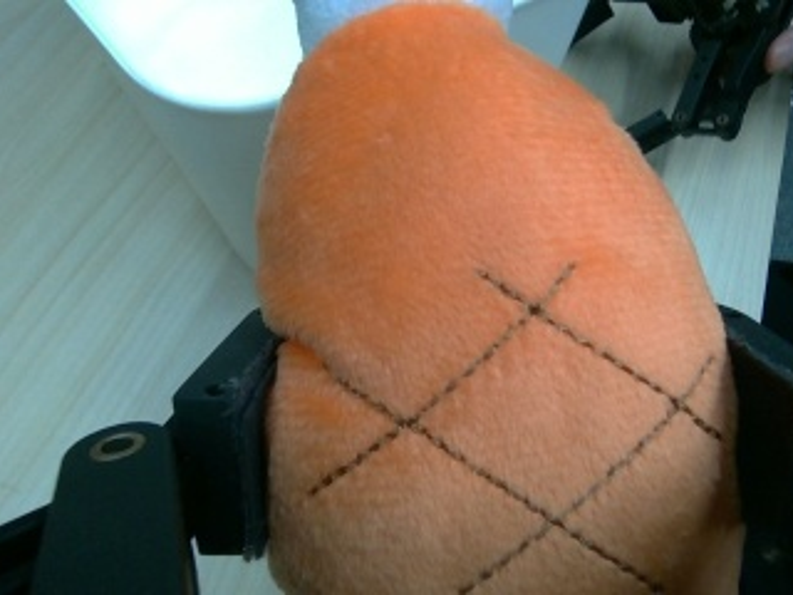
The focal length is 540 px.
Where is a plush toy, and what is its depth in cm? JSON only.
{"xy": [499, 420], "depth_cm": 6.0}
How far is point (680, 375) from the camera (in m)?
0.064
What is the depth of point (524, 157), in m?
0.062
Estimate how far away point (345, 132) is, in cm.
6.6
